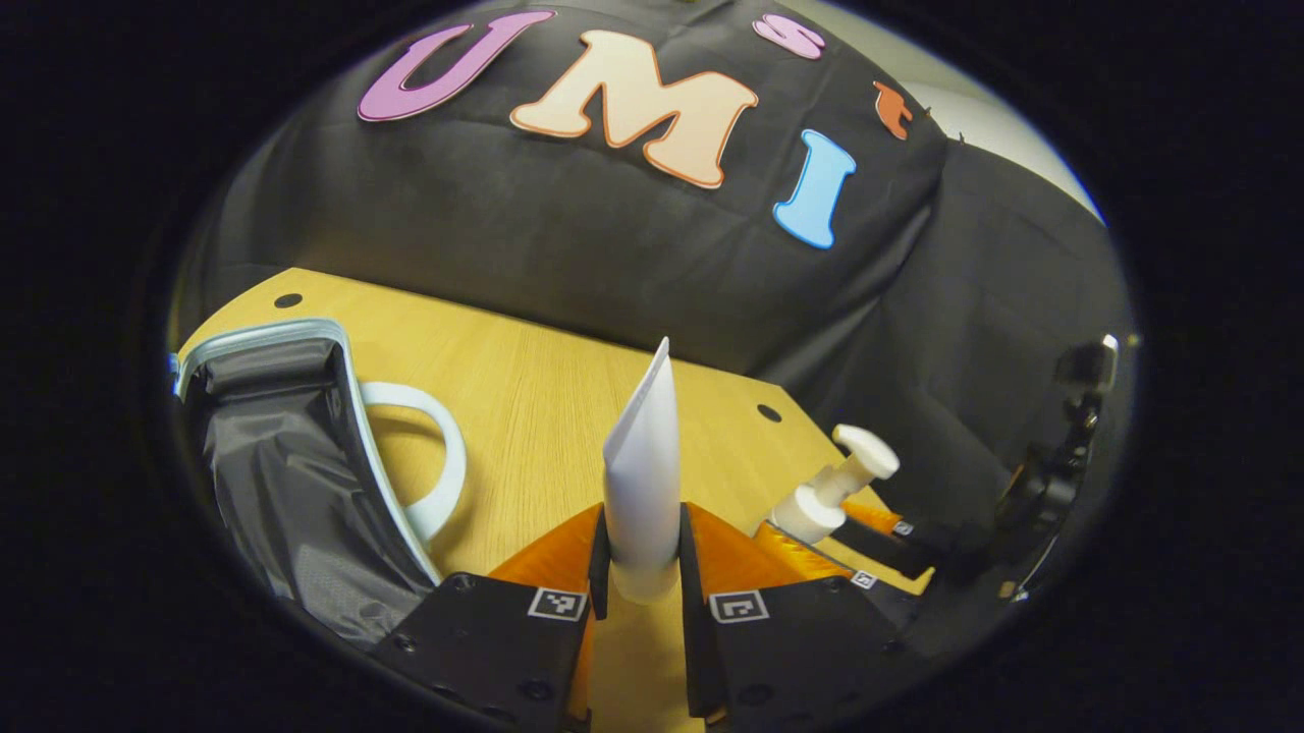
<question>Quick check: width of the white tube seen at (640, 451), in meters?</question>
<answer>0.024 m.</answer>
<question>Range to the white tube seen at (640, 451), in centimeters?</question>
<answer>9.3 cm.</answer>
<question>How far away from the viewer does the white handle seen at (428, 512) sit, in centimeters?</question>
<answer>14.5 cm.</answer>
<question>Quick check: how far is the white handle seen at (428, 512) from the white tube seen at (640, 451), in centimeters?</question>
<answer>15.8 cm.</answer>
